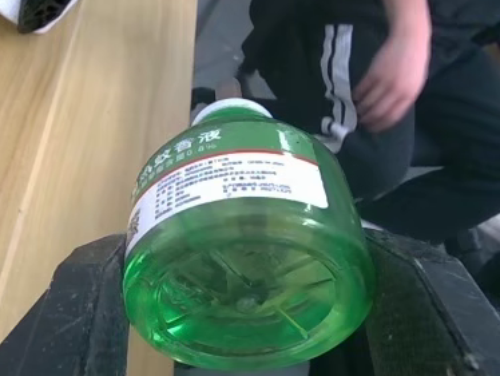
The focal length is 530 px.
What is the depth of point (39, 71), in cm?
38.8
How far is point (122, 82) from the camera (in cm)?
42.5
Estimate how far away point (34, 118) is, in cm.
36.3
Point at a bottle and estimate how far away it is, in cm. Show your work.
Position in the image: (249, 270)
Edges: (127, 234), (362, 234)
Apparent span = 362 − 127 = 235 px
Real span ≈ 3.9 cm
Distance = focal length × real span ÷ apparent span = 530 × 3.9 ÷ 235 = 8.8 cm
